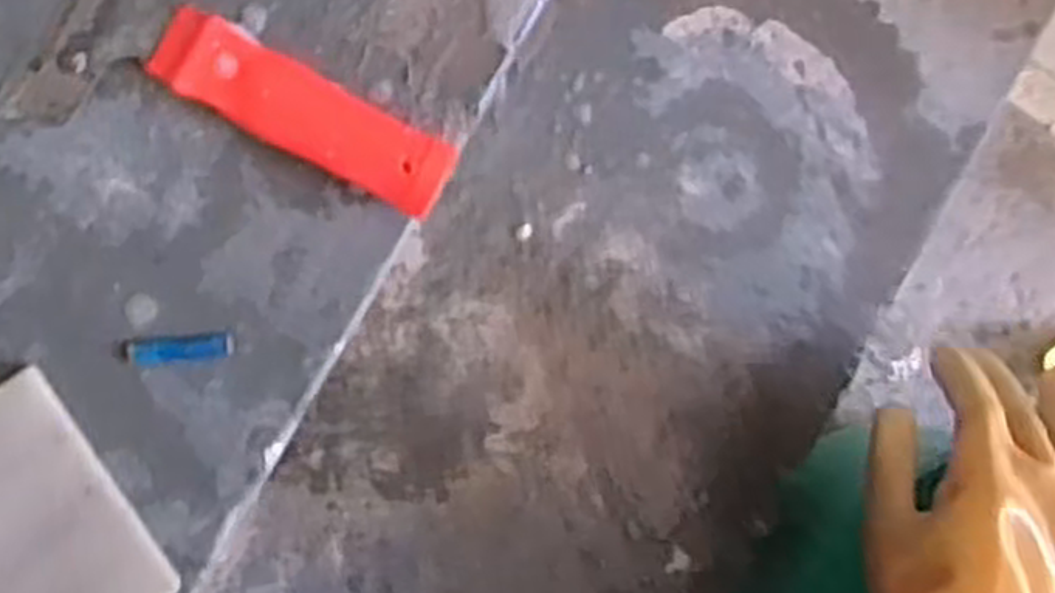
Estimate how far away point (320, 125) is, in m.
0.433
